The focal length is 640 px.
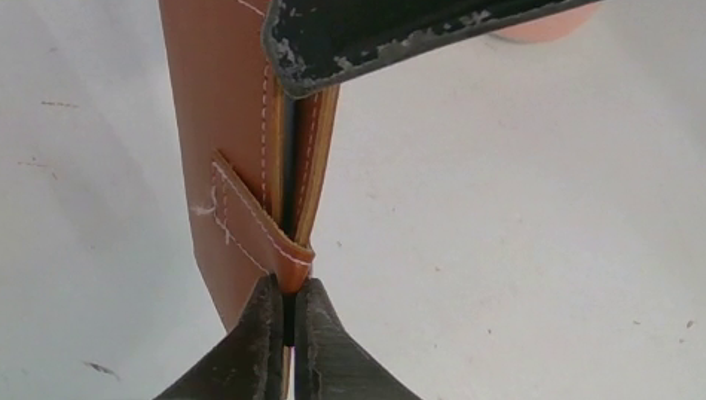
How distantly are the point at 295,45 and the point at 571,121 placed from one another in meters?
0.237

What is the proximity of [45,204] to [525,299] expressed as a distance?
0.668 feet

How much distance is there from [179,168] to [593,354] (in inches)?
7.52

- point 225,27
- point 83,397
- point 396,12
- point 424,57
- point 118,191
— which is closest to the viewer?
point 396,12

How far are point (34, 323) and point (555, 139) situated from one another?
0.239m

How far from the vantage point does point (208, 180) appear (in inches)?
6.13

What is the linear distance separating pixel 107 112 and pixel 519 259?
18.8 cm

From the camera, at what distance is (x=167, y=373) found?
0.238 m

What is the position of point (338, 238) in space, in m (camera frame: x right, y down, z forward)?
(-0.007, 0.016, 0.269)

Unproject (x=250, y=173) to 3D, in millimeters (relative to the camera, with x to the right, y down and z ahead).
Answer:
(-23, -6, 138)

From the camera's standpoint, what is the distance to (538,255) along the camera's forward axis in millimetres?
285

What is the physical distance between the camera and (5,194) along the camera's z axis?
0.248 m

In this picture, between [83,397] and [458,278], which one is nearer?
[83,397]

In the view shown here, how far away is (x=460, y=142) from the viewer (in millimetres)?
296

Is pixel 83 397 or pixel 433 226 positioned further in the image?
pixel 433 226

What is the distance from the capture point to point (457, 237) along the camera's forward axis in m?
0.280

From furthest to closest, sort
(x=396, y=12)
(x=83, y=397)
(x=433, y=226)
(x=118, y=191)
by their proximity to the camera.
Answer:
(x=433, y=226), (x=118, y=191), (x=83, y=397), (x=396, y=12)

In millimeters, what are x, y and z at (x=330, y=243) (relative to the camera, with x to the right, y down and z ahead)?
(-10, 18, 268)

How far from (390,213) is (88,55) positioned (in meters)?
0.150

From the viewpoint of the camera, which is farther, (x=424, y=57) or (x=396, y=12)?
(x=424, y=57)

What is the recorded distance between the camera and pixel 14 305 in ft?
0.769

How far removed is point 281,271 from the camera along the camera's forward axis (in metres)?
0.131

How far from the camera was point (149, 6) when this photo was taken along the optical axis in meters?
0.289
